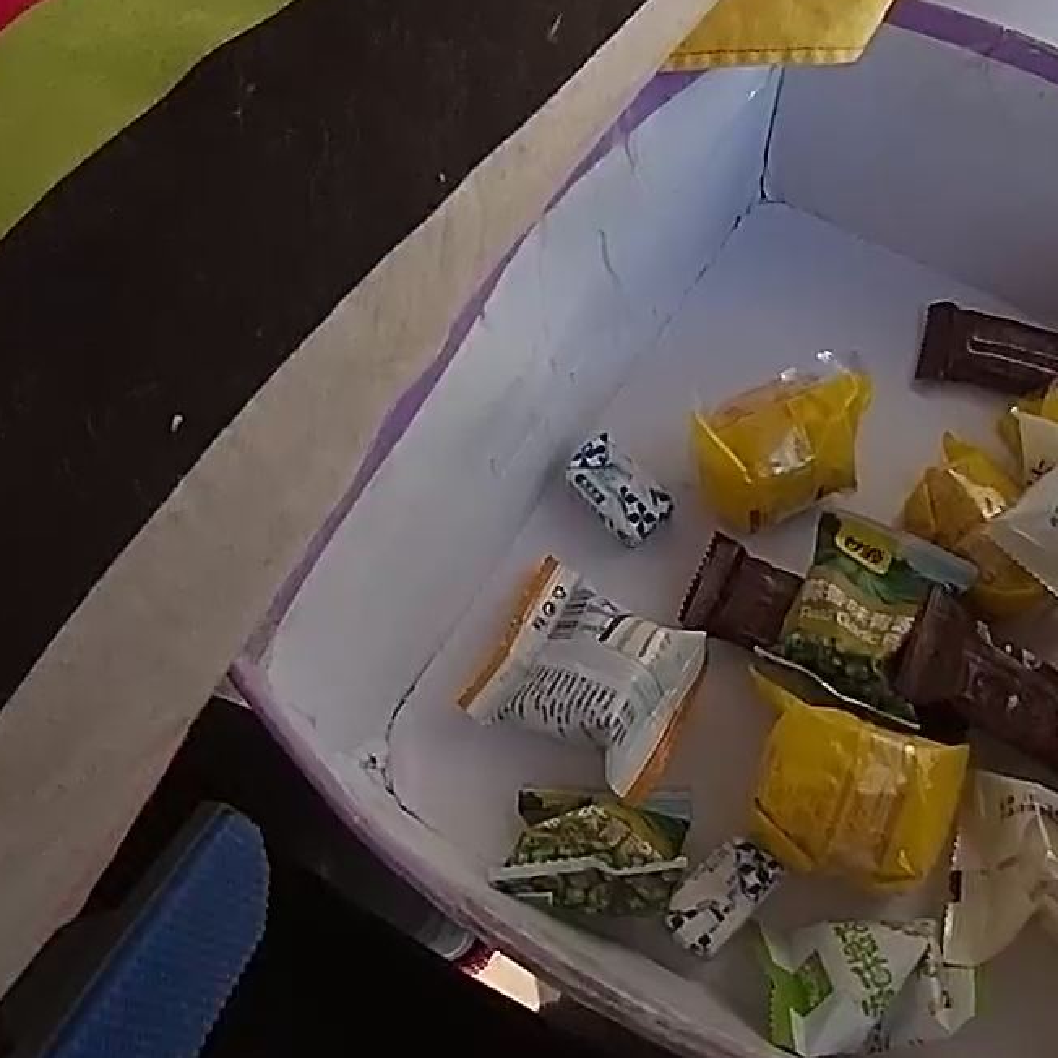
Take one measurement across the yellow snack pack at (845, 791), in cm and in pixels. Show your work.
Real span ~ 4.5 cm
Opposite edges: (826, 872), (863, 718)
Span in the image = sqrt((863 - 826)**2 + (872 - 718)**2) = 158 px
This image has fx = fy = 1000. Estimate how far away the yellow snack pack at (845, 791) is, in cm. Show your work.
Distance from the camera = focal length * real span / span in the image = 1000 * 4.5 / 158 = 28.5 cm
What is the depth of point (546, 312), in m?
0.292
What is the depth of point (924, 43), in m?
0.321
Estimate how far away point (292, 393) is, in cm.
13.0
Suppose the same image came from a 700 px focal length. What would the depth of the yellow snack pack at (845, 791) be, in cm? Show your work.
Distance from the camera = focal length * real span / span in the image = 700 * 4.5 / 158 = 19.9 cm
